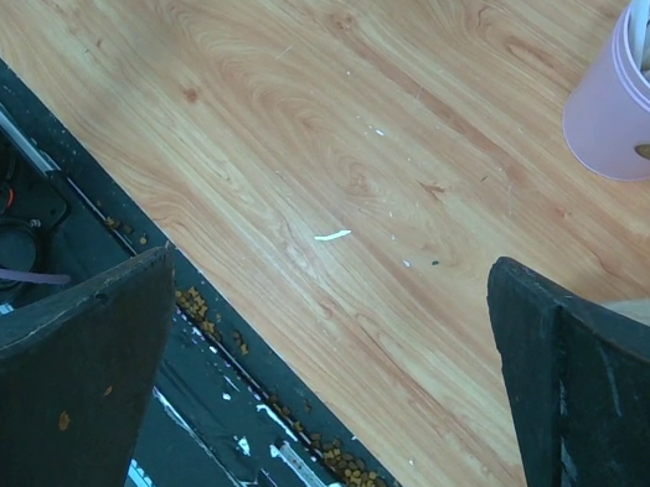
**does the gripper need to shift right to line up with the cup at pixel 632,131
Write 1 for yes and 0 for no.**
1

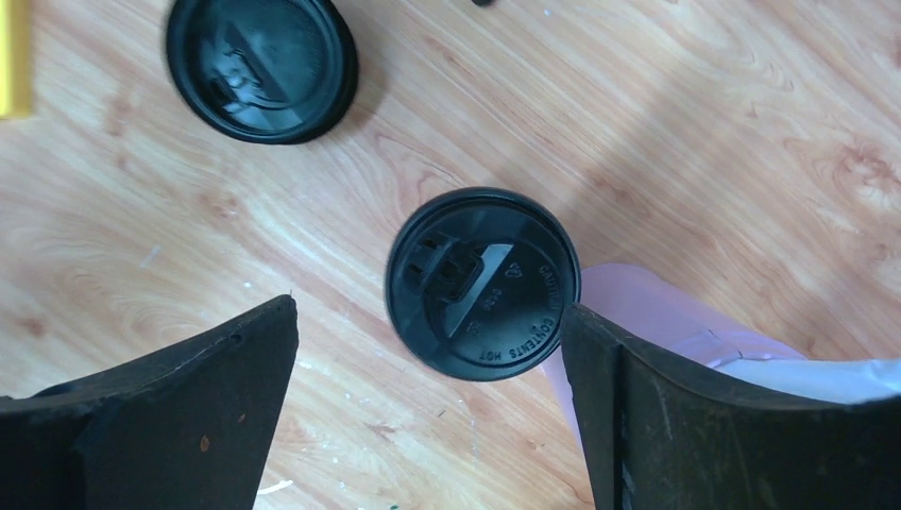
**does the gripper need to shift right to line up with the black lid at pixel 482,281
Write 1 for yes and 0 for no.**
1

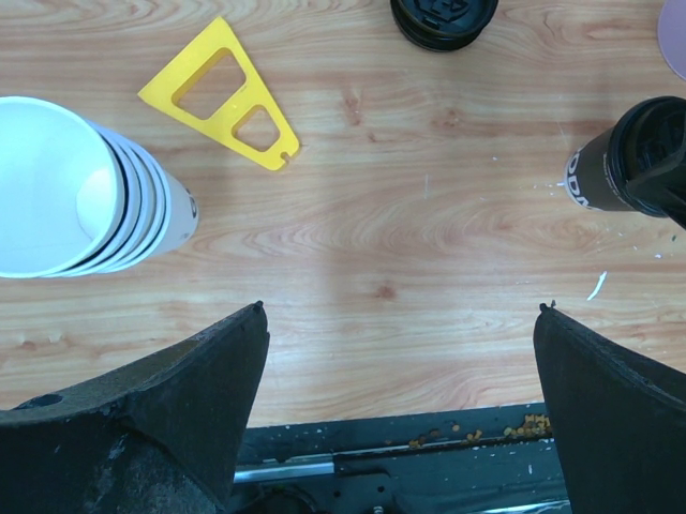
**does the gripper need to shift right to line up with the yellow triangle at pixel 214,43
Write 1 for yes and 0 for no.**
0

